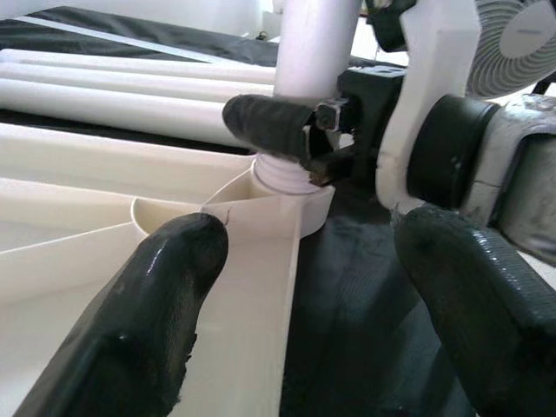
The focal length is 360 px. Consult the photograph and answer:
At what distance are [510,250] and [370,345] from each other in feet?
0.439

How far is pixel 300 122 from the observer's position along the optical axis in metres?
0.149

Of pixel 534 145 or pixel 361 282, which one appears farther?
pixel 361 282

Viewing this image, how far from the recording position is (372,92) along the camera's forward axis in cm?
13.9

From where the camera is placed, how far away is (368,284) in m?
0.217

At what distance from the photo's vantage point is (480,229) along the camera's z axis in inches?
2.91

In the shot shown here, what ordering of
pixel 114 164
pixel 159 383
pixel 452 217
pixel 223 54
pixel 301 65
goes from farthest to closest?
1. pixel 223 54
2. pixel 114 164
3. pixel 301 65
4. pixel 452 217
5. pixel 159 383

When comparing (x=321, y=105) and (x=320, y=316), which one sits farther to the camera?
(x=320, y=316)

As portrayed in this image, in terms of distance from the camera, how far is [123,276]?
64 mm

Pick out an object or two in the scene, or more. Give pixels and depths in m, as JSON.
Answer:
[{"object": "round socket", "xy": [314, 212], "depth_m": 0.227}]

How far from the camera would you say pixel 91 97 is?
11.83 inches

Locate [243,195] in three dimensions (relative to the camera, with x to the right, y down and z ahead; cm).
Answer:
(-2.5, -0.8, 22.2)

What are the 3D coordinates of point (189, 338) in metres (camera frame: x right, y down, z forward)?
(-0.019, 0.027, 0.073)

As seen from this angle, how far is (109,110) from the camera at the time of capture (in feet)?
0.978

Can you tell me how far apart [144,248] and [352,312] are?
15.4cm

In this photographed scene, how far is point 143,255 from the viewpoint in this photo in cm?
6.9

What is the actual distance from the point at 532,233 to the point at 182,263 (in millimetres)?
106

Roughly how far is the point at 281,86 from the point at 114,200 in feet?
0.377
